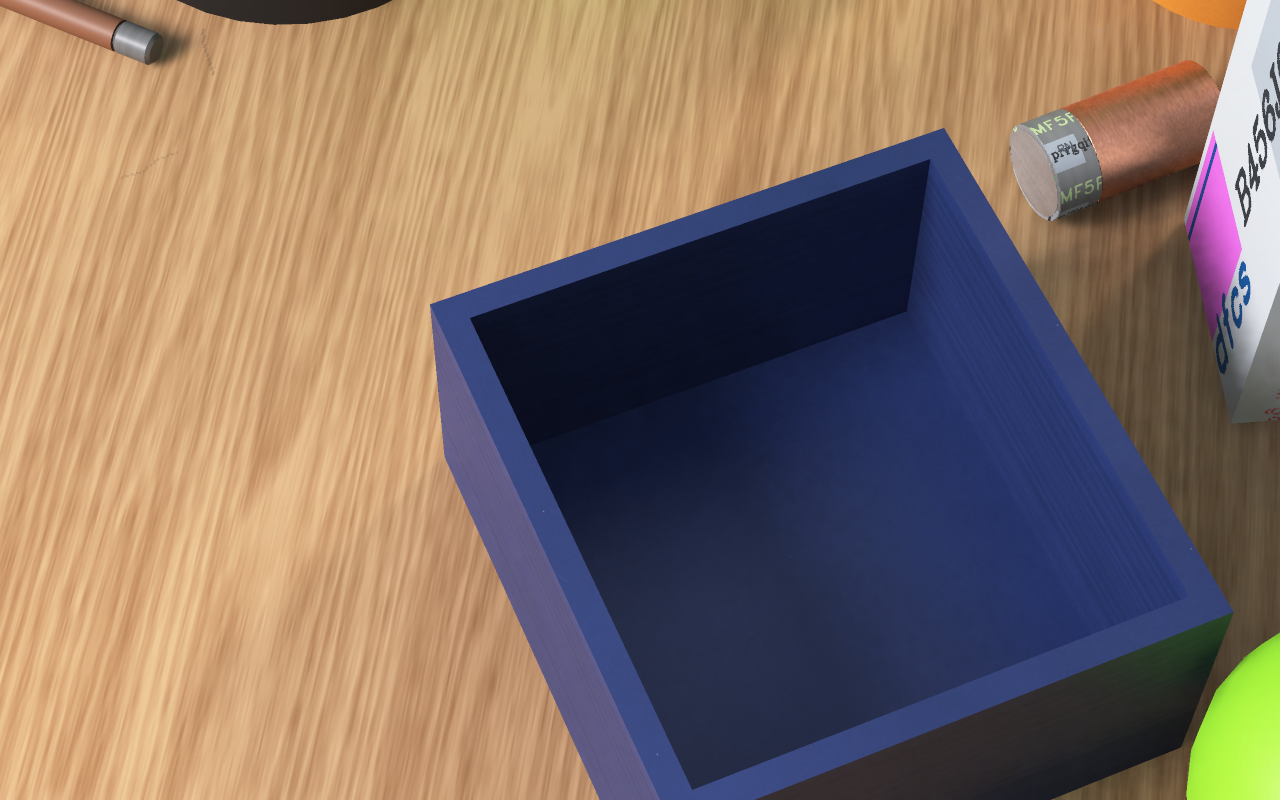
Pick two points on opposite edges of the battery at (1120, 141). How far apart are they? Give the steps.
Real span ≈ 2.6 cm
Edges: (1101, 92), (1138, 186)
Span in the image = √((1138 - 1101)² + (186 - 92)²) = 101 px
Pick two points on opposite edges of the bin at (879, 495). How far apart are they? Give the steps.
Real span ≈ 14.3 cm
Edges: (526, 637), (1109, 404)
Span in the image = √((1109 - 526)² + (637 - 404)²) = 628 px
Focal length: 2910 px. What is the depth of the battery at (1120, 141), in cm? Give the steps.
Depth = focal length × real span / span in the image = 2910 × 2.6 / 101 = 74.9 cm
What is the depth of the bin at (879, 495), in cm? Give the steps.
Depth = focal length × real span / span in the image = 2910 × 14.3 / 628 = 66.3 cm
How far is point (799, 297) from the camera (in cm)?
70.0
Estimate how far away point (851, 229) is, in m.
0.684
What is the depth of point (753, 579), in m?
0.686
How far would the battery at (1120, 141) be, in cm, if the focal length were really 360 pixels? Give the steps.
Depth = focal length × real span / span in the image = 360 × 2.6 / 101 = 9.3 cm
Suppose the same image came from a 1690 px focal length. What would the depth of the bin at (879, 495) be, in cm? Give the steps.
Depth = focal length × real span / span in the image = 1690 × 14.3 / 628 = 38.5 cm
